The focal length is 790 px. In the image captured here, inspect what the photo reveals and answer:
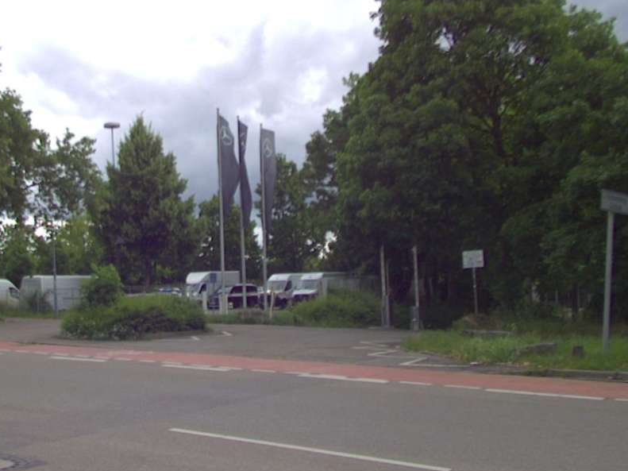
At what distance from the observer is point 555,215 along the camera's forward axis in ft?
76.2

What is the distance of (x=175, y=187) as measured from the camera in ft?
137

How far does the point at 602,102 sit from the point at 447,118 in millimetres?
4085

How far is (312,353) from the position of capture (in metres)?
19.2

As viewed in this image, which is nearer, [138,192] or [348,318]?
[348,318]

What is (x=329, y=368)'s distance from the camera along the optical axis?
609 inches

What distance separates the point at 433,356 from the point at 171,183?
26.9 meters

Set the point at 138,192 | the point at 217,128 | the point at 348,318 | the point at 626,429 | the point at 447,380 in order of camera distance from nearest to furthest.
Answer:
the point at 626,429, the point at 447,380, the point at 217,128, the point at 348,318, the point at 138,192

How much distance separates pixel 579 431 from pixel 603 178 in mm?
13123

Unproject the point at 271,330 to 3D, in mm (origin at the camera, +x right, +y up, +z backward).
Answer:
(-1545, -3250, -27920)

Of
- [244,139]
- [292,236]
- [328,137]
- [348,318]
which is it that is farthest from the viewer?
[292,236]

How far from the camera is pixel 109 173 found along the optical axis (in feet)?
137

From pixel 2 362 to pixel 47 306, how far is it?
82.3ft

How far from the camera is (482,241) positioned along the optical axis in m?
26.8

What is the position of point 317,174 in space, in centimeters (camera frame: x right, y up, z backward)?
(5, 323, -4471)

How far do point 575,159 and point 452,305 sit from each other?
34264mm

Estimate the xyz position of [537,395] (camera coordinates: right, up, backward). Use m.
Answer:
(3.07, -2.20, -11.85)

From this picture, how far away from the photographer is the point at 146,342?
868 inches

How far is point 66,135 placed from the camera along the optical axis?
3533 centimetres

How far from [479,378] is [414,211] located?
41.0ft

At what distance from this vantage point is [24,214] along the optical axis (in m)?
36.1

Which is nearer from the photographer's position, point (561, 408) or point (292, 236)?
point (561, 408)

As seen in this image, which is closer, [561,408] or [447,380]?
[561,408]
